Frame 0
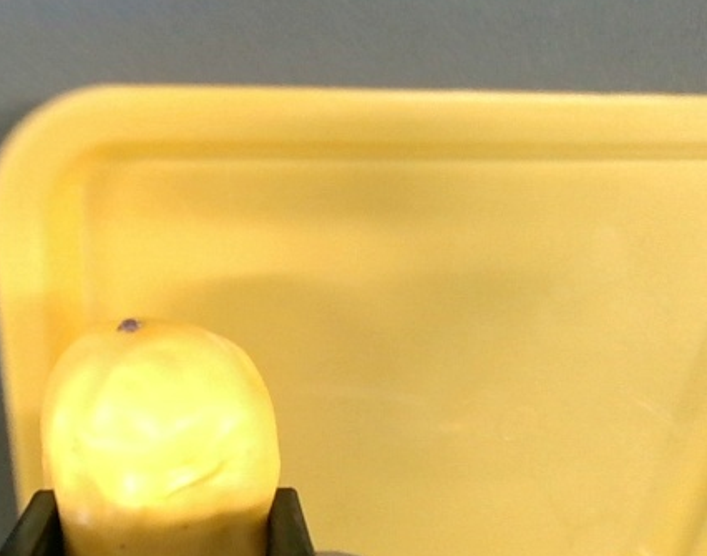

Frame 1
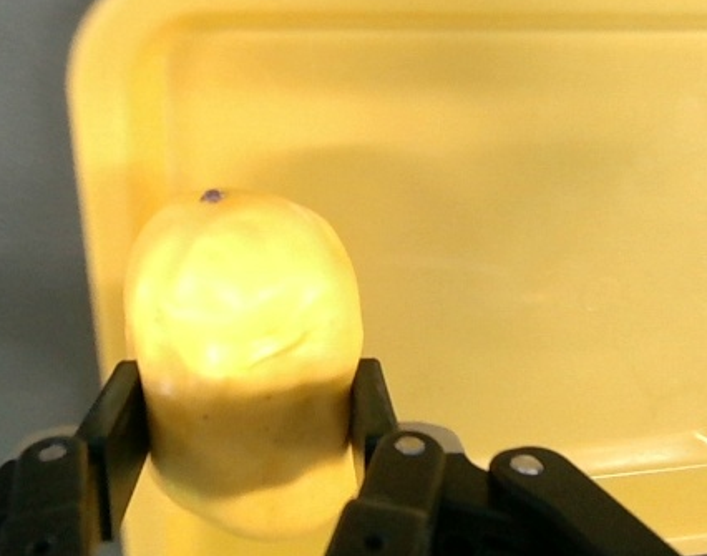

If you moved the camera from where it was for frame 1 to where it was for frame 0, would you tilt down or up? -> Up.
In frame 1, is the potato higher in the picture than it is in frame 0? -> Yes.
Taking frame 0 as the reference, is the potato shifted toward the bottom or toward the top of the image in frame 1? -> Toward the top.
